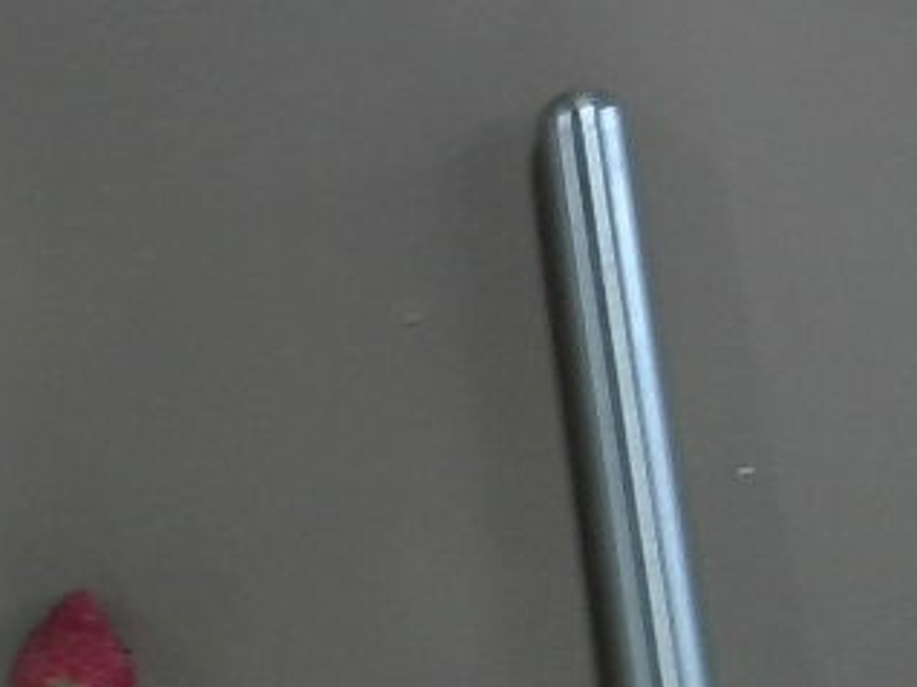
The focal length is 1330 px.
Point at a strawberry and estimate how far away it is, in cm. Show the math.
Position in the image: (73, 668)
Endpoints: (13, 673), (131, 662)
Span in pixels = sqrt((131 - 13)^2 + (673 - 662)^2) = 119 px
Actual span ≈ 2.9 cm
Distance = focal length * actual span / span in pixels = 1330 * 2.9 / 119 = 32.4 cm
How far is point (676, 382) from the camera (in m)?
0.357
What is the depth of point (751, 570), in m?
0.351
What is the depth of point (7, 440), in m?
0.362
